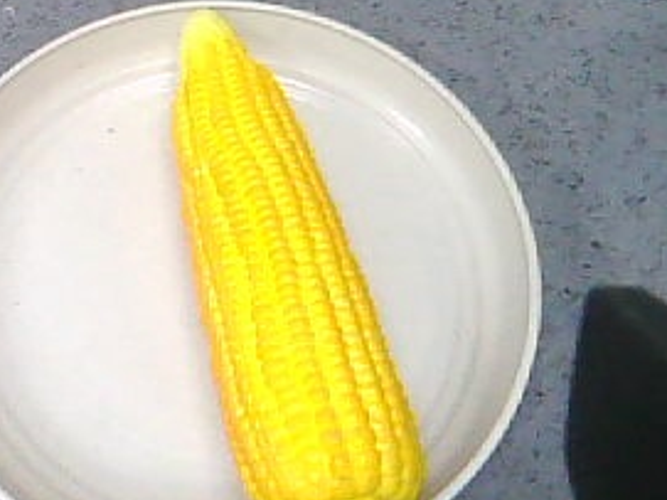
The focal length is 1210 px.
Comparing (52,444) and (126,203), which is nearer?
(52,444)

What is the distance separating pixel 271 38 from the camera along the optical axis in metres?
0.427

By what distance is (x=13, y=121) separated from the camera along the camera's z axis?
403mm

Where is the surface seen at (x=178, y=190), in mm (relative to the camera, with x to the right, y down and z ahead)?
(-52, -19, 409)

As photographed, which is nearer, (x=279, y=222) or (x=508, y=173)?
(x=279, y=222)

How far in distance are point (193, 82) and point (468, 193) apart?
0.096m

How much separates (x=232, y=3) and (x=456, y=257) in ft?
0.383

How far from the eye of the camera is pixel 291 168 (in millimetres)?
371

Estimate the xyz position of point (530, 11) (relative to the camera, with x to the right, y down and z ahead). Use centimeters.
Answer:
(7.4, -9.0, 46.9)

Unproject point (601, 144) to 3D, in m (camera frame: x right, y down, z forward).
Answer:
(0.093, -0.038, 0.443)

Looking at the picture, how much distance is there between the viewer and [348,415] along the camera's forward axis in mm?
330

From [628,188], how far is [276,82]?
0.413ft

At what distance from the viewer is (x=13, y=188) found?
399 mm

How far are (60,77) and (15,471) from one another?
0.444 feet

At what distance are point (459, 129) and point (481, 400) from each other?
3.56 inches

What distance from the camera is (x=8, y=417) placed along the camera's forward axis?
362mm

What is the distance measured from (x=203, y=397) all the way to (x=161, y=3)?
159 mm

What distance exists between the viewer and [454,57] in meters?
0.455

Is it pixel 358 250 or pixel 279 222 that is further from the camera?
pixel 358 250

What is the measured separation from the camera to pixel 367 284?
14.41 inches

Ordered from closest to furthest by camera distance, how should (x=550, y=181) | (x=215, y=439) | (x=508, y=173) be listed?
(x=215, y=439), (x=508, y=173), (x=550, y=181)

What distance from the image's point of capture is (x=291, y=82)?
1.405 ft

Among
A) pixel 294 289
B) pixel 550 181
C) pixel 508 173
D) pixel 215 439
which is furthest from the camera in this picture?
pixel 550 181
